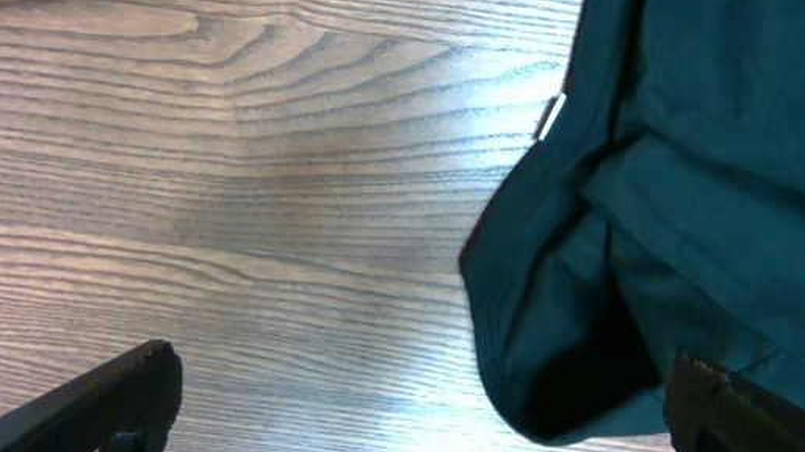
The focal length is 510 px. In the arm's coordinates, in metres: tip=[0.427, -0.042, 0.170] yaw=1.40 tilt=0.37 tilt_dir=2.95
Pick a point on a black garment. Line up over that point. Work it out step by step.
Black garment: at (700, 230)
Going straight down, the gripper lands at: (421, 225)
Offset right in the image ≈ 0.147 m
Offset up in the image ≈ 0.000 m
Image right, in the arm's axes = (cos(yaw), sin(yaw)) = (cos(1.40), sin(1.40)) = (0.170, 0.985)
Image up, in the arm's axes = (-sin(yaw), cos(yaw)) = (-0.985, 0.170)
Move = offset right · image right + offset up · image up = 0.147 · (0.170, 0.985) + 0.000 · (-0.985, 0.170) = (0.025, 0.145) m
New position = tip + move = (0.427, -0.042) + (0.025, 0.145) = (0.452, 0.103) m
Distance to move = √(0.025² + 0.145²) = 0.147 m
Already lined up (within 0.02 m)? 0.147 ≥ 0.02, so no
